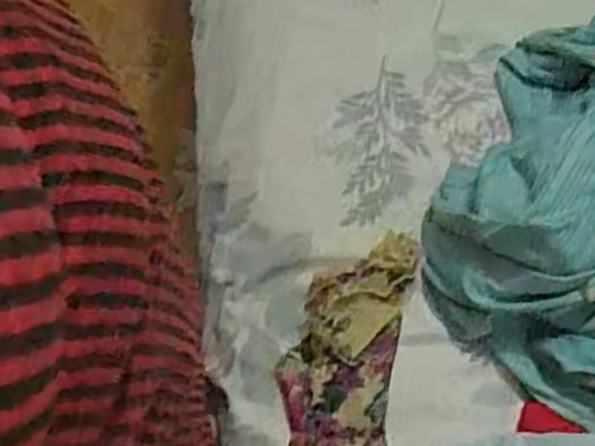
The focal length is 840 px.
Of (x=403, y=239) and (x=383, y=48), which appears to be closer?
(x=403, y=239)

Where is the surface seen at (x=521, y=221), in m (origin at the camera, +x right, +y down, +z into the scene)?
(0.174, -0.001, 0.639)

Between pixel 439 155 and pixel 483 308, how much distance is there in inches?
6.34

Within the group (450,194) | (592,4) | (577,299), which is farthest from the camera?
(592,4)

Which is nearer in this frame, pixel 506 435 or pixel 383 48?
pixel 506 435

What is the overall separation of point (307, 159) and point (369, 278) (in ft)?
0.480

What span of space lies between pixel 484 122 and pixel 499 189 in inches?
5.80

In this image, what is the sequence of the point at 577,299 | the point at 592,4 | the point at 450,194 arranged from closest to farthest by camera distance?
1. the point at 577,299
2. the point at 450,194
3. the point at 592,4

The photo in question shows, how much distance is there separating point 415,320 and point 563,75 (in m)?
0.268

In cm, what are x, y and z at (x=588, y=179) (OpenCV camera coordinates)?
(22.7, -3.3, 63.4)

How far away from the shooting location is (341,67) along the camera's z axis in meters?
0.841

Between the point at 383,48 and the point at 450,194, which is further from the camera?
the point at 383,48

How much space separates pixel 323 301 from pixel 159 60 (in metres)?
0.448

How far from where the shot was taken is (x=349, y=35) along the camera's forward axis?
849 millimetres

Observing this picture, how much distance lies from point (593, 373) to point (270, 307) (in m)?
0.288

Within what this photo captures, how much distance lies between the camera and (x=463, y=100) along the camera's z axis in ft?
2.676

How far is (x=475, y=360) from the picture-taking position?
0.727 meters

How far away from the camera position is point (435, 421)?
71.8 centimetres

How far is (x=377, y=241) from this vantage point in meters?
0.761

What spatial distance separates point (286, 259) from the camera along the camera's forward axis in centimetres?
78.0

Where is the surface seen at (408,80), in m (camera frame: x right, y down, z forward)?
(0.110, -0.142, 0.823)

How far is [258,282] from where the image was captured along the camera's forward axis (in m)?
0.785

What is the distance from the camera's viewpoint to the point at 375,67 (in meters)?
0.829
